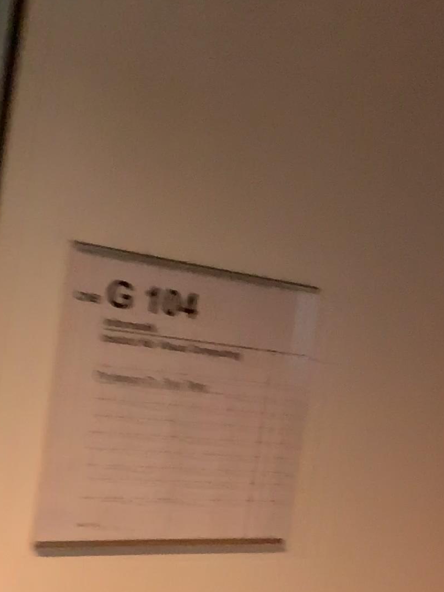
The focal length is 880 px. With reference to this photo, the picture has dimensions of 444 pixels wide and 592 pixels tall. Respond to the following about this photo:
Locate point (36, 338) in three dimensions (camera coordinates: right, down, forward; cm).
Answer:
(-13, 3, 61)

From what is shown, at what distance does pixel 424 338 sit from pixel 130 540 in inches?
12.6

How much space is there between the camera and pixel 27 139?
604 mm

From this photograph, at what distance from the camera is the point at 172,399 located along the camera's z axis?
0.66 meters

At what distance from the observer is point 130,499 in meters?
0.65

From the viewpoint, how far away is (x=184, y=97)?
2.16ft

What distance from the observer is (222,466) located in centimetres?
68

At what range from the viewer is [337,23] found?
2.37 feet

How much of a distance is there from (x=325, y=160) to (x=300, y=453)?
9.5 inches

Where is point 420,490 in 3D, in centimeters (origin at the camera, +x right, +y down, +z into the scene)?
(18, 18, 80)

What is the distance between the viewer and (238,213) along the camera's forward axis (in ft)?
2.25

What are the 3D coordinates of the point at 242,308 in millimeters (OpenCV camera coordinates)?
(16, 10, 691)

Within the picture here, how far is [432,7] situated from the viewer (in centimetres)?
77

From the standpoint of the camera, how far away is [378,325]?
0.76m
